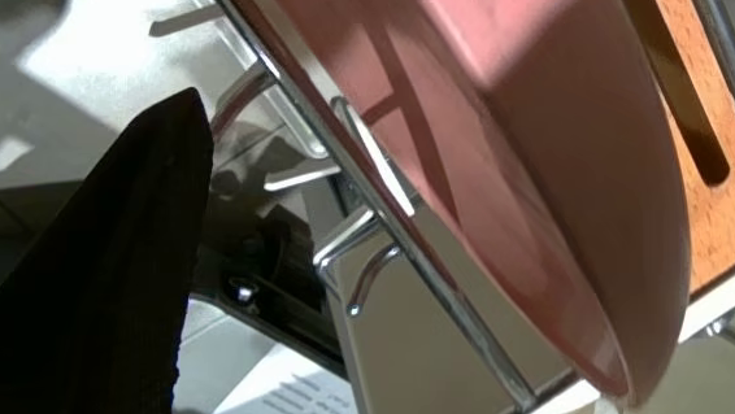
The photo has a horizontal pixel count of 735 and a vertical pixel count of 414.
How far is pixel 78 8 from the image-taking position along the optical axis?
71.5 centimetres

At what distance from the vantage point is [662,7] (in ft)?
0.62

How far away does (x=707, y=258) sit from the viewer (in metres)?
0.22

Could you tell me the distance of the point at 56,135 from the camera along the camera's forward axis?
76.2 cm

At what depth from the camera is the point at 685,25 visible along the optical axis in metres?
0.19

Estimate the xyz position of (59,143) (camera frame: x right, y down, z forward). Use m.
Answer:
(-0.263, -0.057, 0.765)

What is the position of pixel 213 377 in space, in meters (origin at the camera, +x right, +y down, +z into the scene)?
(-0.102, 0.115, 0.602)

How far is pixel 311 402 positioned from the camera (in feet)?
2.05

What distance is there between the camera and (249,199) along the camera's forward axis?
80.8 centimetres

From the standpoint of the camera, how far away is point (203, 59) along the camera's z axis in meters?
0.75

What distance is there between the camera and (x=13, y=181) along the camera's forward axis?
775 millimetres

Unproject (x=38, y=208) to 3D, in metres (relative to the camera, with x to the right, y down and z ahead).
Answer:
(-0.287, -0.001, 0.788)
